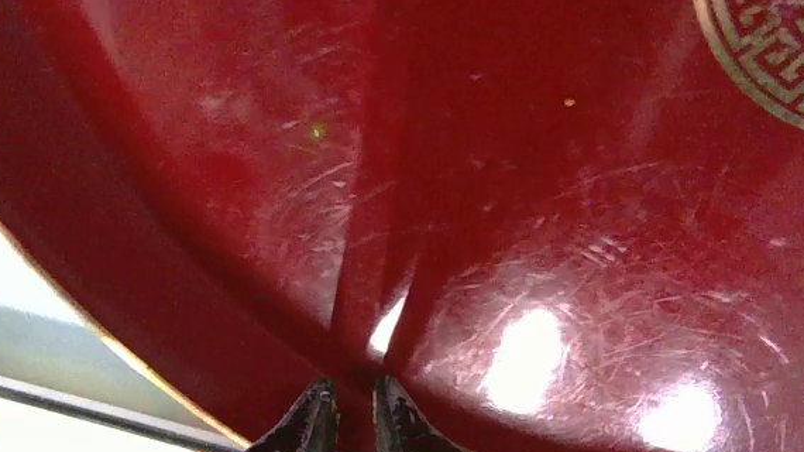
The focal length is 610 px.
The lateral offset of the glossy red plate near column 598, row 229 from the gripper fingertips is 43 mm right.
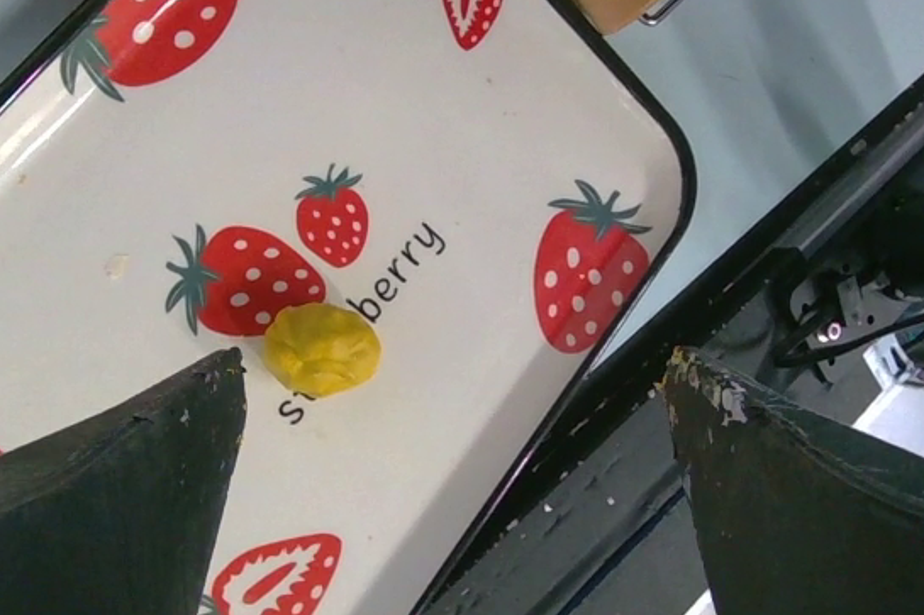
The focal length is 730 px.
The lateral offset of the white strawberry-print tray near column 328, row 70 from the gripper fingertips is 55 mm left.
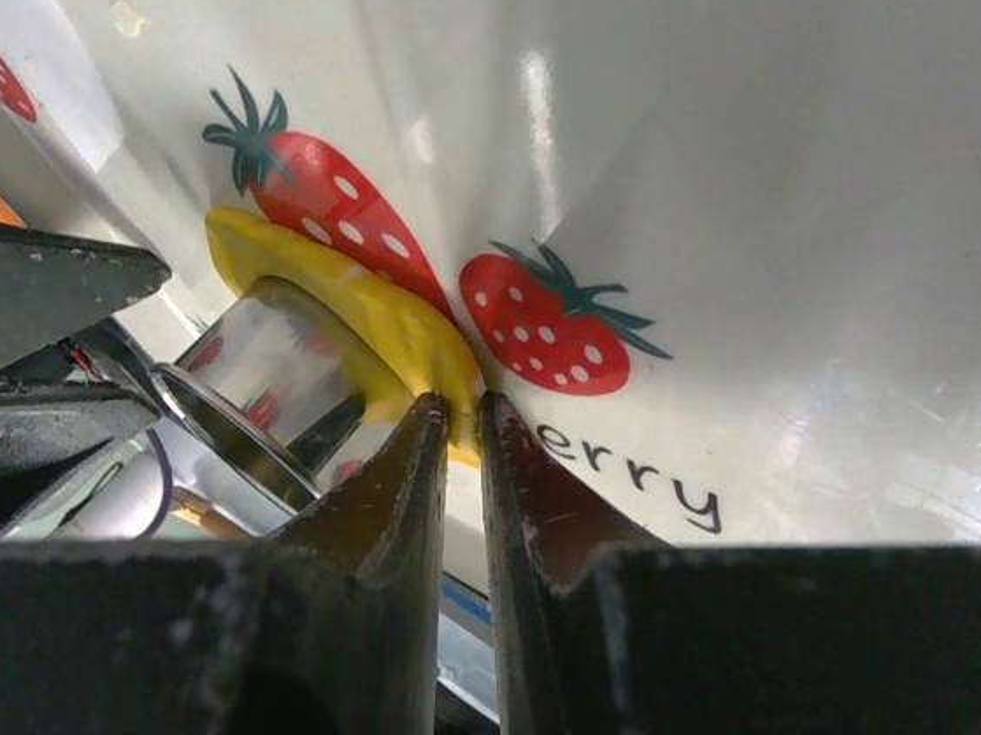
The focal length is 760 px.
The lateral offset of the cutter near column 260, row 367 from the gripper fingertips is 42 mm left.
